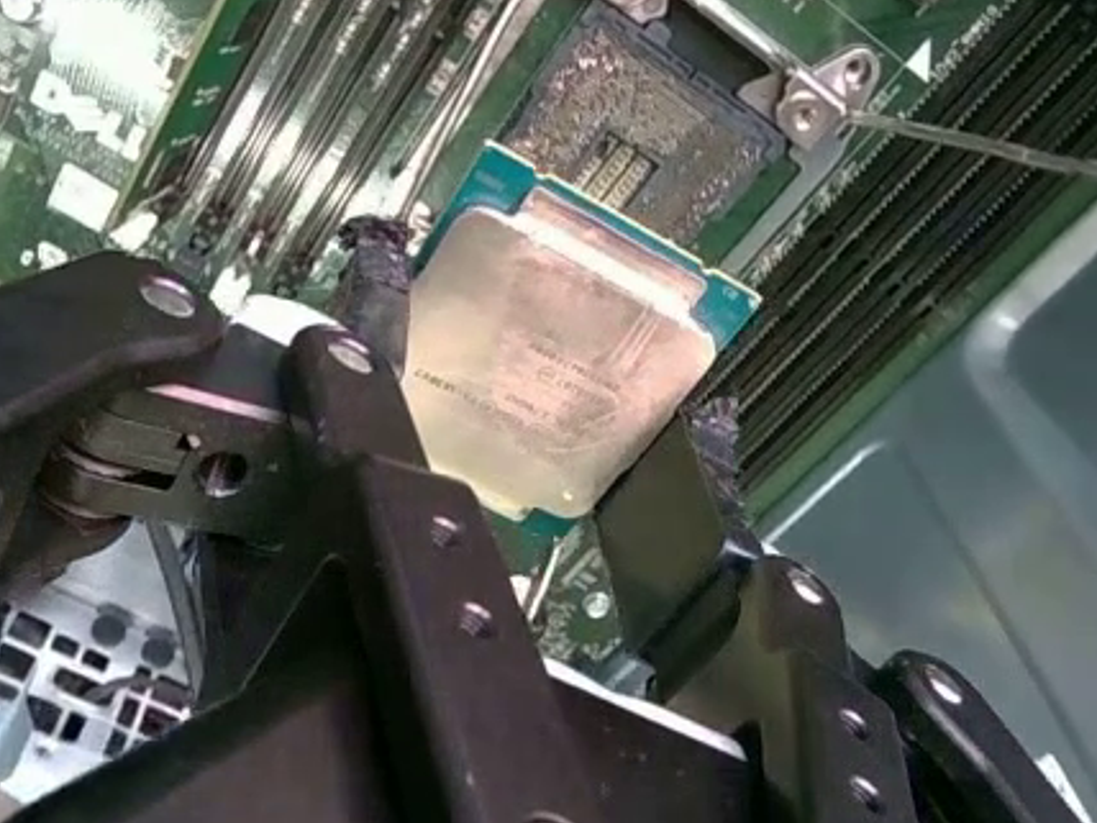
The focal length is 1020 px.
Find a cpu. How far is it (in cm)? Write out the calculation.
Pixel: (560, 365)
Edge pixels: (416, 278), (660, 424)
Apparent size = sqrt((660 - 416)**2 + (424 - 278)**2) = 284 px
Real size ~ 4.2 cm
Distance = focal length * real size / apparent size = 1020 * 4.2 / 284 = 15.1 cm
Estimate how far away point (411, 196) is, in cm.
22.2
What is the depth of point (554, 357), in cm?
14.3
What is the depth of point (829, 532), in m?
0.247
